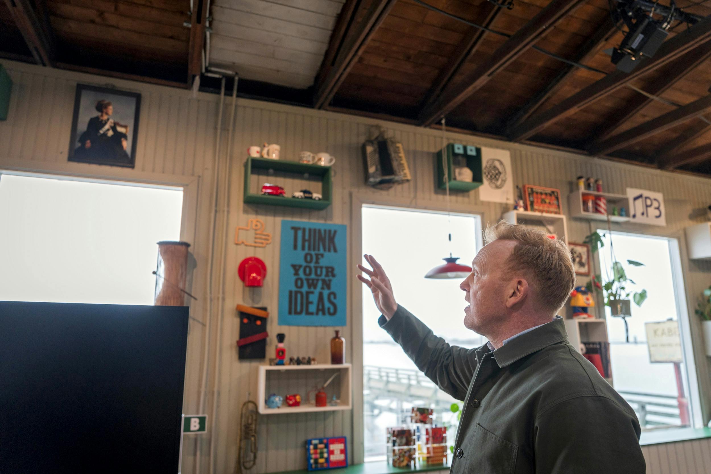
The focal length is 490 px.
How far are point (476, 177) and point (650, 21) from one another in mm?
1684

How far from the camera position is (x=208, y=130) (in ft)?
11.7

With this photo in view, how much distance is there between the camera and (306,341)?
3482 millimetres

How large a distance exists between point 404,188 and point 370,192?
1.06 feet

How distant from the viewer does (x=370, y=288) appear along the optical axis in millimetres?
2146

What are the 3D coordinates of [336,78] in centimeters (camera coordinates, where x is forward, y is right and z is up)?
(337, -13, 109)

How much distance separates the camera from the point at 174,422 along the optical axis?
94 centimetres

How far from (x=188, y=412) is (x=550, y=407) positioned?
2.59m

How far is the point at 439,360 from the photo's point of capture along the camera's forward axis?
2072 millimetres

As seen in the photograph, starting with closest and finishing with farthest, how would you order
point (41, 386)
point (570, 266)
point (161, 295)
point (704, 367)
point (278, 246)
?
point (41, 386), point (570, 266), point (161, 295), point (278, 246), point (704, 367)

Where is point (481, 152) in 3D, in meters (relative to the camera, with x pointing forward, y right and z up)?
(4.19, 1.07, 0.73)

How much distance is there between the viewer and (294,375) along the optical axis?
340 cm

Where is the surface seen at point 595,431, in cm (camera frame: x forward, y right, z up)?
(108, 53, -43)

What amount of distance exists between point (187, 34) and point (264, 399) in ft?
8.05

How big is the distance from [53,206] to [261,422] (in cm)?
198

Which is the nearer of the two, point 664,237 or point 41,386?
point 41,386

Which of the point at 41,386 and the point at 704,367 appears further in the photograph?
the point at 704,367

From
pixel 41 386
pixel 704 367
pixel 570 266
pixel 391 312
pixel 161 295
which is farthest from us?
pixel 704 367

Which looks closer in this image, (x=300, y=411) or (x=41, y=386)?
(x=41, y=386)

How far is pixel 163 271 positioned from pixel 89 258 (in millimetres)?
569

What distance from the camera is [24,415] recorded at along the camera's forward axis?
855 mm

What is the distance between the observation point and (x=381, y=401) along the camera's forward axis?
3.71m

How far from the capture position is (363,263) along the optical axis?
3.88 metres
